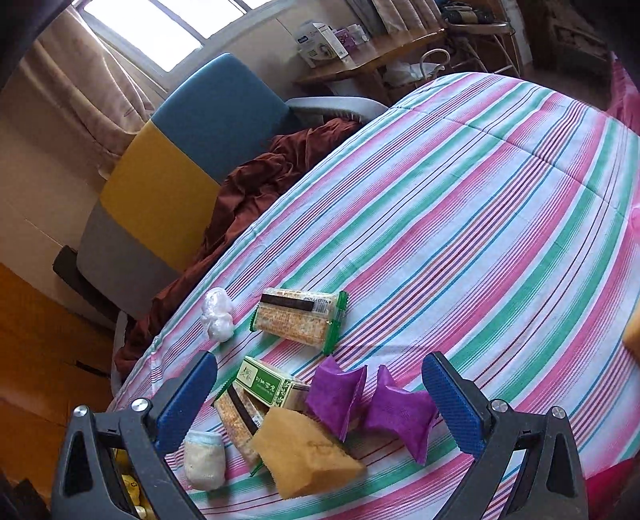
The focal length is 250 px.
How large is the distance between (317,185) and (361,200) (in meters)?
0.10

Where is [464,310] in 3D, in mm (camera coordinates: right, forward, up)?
(112, 164, -23)

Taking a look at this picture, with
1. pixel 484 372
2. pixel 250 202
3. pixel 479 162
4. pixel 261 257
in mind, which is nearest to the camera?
pixel 484 372

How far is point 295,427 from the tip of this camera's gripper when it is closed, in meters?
0.06

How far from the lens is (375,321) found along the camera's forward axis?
0.20 meters

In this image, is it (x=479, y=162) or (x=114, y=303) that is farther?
(x=114, y=303)

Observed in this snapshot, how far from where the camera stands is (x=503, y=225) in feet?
0.56

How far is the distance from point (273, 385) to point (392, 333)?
0.359ft

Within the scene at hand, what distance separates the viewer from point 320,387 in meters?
0.17

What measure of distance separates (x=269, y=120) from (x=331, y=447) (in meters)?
0.90

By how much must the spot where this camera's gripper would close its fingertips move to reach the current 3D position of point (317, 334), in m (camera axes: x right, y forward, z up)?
(-0.002, 0.081, -0.010)

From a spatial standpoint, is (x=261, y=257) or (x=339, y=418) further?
(x=261, y=257)

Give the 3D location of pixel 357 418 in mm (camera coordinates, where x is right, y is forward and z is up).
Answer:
(30, 169, -107)

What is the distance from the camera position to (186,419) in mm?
73

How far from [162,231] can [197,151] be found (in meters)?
0.33

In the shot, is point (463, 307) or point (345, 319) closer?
point (463, 307)

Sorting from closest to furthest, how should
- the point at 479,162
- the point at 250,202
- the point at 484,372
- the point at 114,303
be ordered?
the point at 484,372 → the point at 479,162 → the point at 250,202 → the point at 114,303

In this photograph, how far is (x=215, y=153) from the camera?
714 millimetres

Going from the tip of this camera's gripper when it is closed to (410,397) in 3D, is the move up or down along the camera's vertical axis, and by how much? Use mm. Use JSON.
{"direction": "down", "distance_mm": 35}

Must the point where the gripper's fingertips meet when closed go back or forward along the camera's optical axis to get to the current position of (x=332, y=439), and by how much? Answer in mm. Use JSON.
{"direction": "forward", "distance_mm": 20}

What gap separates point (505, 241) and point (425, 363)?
0.14m

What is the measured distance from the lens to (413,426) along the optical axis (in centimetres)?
12.1

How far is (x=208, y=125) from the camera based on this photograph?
2.156ft

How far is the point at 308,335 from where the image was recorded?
0.708 feet

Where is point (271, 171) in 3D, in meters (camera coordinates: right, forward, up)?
(-0.107, 0.517, 0.248)

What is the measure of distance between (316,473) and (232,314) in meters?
0.25

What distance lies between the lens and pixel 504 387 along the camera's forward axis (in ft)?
0.39
